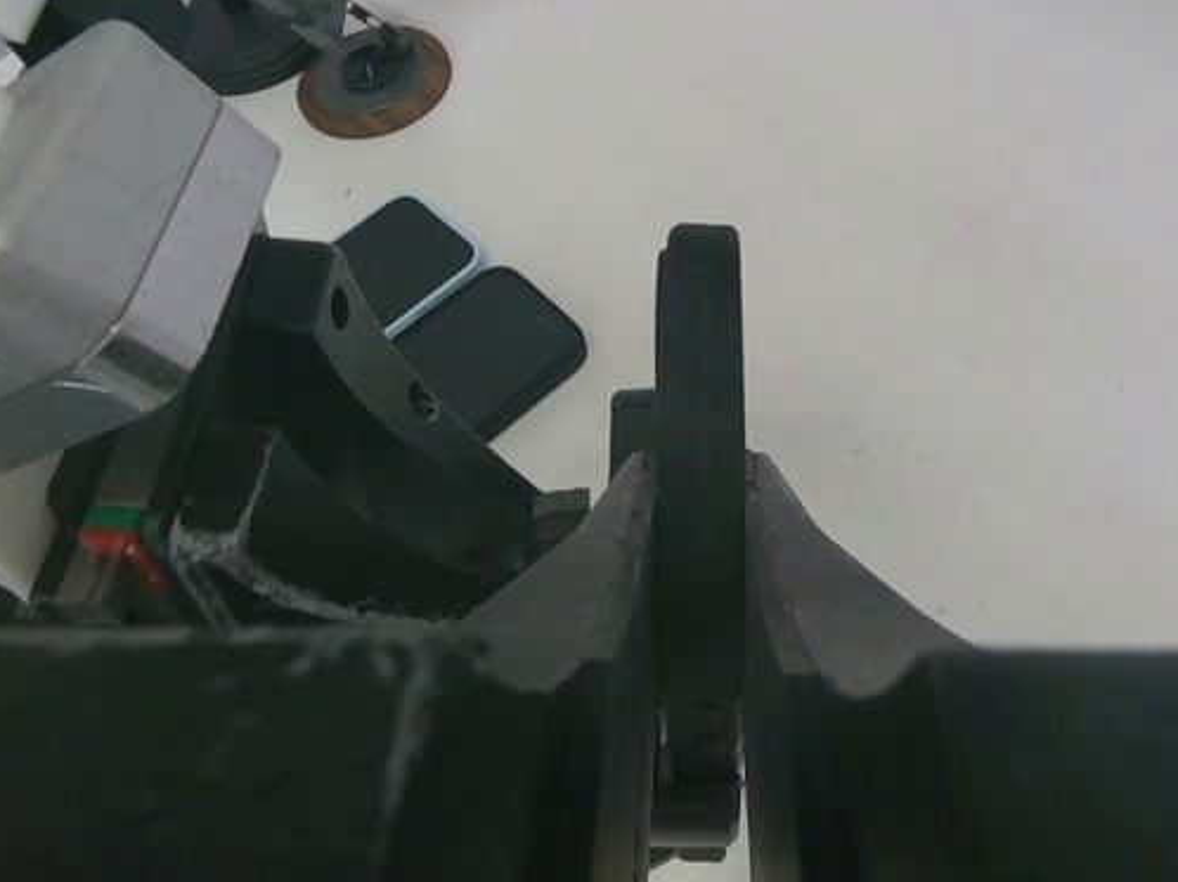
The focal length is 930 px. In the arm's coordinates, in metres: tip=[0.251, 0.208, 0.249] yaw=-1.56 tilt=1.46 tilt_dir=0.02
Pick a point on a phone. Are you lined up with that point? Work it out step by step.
Phone: at (703, 332)
Going straight down, the gripper lands at: (701, 476)
Offset right in the image ≈ 0.002 m
Offset up in the image ≈ 0.008 m
Image right, in the arm's axes = (cos(yaw), sin(yaw)) = (cos(-1.56), sin(-1.56)) = (0.011, -1.000)
Image up, in the arm's axes = (-sin(yaw), cos(yaw)) = (1.000, 0.011)
Move = offset right · image right + offset up · image up = 0.002 · (0.011, -1.000) + 0.008 · (1.000, 0.011) = (0.008, -0.002) m
Target = tip + move = (0.251, 0.208) + (0.008, -0.002) = (0.259, 0.206) m
Distance to move = √(0.008² + (-0.002)²) = 0.008 m
Lined up (within 0.02 m)? 0.008 < 0.02, so yes
